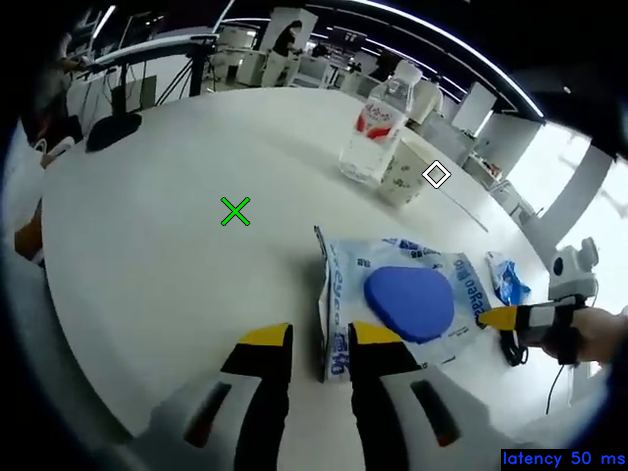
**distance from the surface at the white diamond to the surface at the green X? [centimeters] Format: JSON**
{"estimate_cm": 22.9}

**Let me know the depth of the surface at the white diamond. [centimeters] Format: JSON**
{"estimate_cm": 21.9}

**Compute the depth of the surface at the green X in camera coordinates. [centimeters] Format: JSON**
{"estimate_cm": 17.1}

